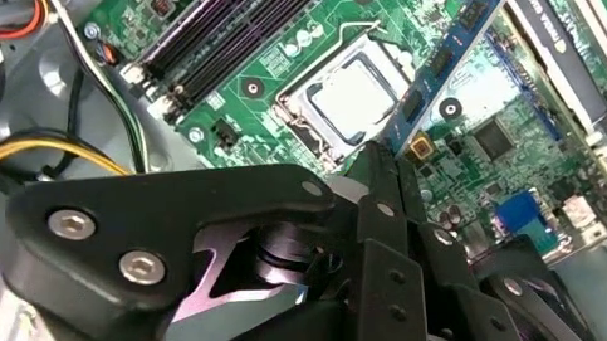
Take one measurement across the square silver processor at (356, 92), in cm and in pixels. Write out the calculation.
Physical span ≈ 5.5 cm
Edges: (313, 130), (393, 61)
Apparent span = √((393 - 313)² + (130 - 61)²) = 106 px
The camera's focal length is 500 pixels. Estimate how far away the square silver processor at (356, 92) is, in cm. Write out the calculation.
Distance from the camera = focal length · physical span / apparent span = 500 · 5.5 / 106 = 25.9 cm
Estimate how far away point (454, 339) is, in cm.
9.7
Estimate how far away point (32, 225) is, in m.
0.070
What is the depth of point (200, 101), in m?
0.269
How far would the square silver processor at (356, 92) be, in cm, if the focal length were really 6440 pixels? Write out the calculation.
Distance from the camera = focal length · physical span / apparent span = 6440 · 5.5 / 106 = 334.2 cm
